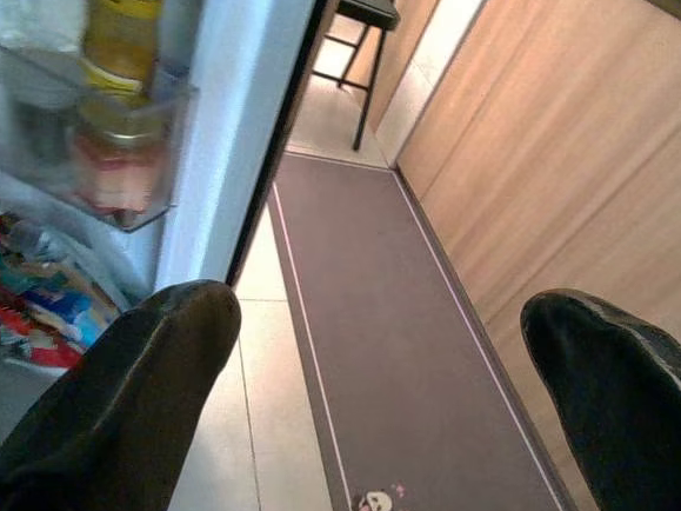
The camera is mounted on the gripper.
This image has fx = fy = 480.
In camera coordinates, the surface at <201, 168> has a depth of 38.9 centimeters.
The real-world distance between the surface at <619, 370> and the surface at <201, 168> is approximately 36.4 centimeters.
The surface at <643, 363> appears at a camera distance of 7.0 centimeters.
